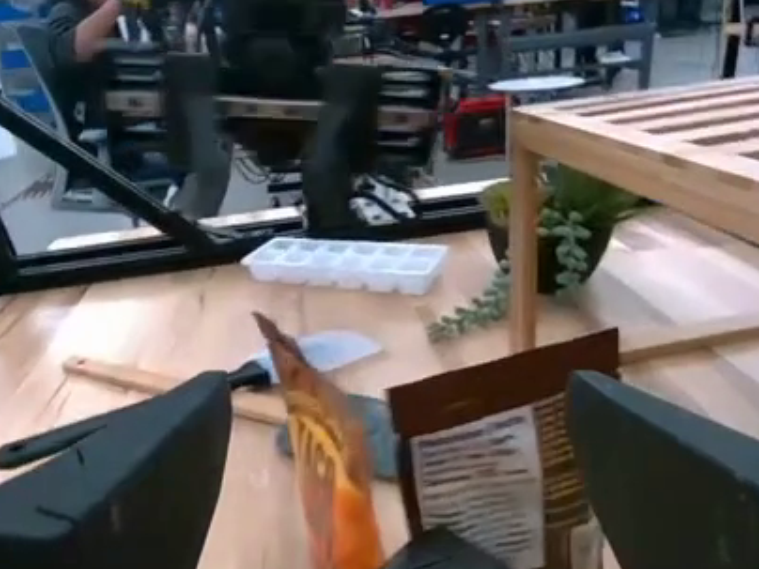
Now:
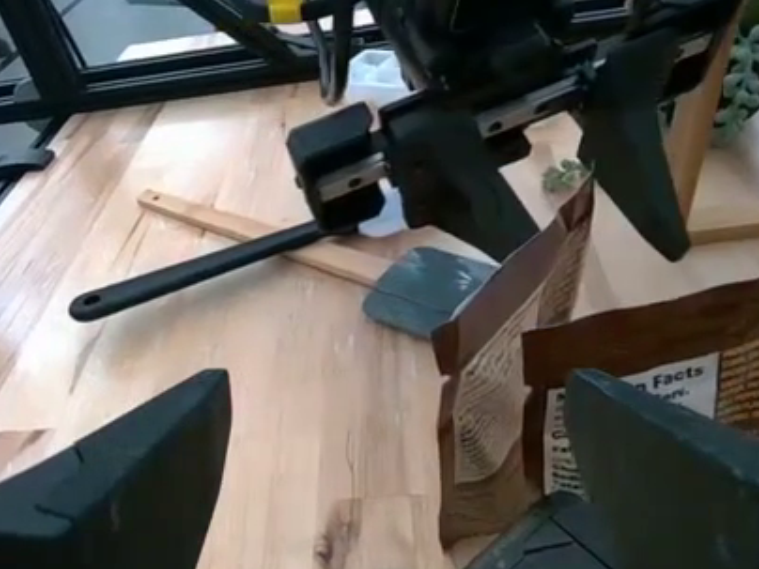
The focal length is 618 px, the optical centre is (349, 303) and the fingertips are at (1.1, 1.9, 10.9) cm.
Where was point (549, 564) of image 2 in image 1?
out of view
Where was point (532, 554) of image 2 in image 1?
out of view
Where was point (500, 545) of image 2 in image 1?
[388, 567]
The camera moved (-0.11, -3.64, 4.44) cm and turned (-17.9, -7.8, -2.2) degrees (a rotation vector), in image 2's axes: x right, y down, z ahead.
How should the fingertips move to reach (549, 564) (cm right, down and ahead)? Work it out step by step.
Match in image 1: out of view, so can't triangulate
Estimated depth ≈ 13.8 cm
Right of the camera = (x - centre x) · depth / focal length = (549 - 349) · 13.8 / 618 = 4.5 cm
Down from the camera = (y - centre y) · depth / focal length = (564 - 303) · 13.8 / 618 = 5.8 cm
Offset = (right, down, depth) - fingertips = (4.5, 5.8, 13.8) - (1.1, 1.9, 10.9) = (3.4, 3.9, 2.9) cm
Would closing now pinch that exact spot? no
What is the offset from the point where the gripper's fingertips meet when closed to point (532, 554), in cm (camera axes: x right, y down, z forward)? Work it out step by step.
Match in image 1: out of view, so can't triangulate
Estimated depth ≈ 14.0 cm
Right of the camera = (x - centre x) · depth / focal length = (532 - 349) · 14.0 / 618 = 4.1 cm
Down from the camera = (y - centre y) · depth / focal length = (554 - 303) · 14.0 / 618 = 5.7 cm
Offset = (right, down, depth) - fingertips = (4.1, 5.7, 14.0) - (1.1, 1.9, 10.9) = (3.0, 3.8, 3.1) cm
Would closing now pinch that exact spot? no
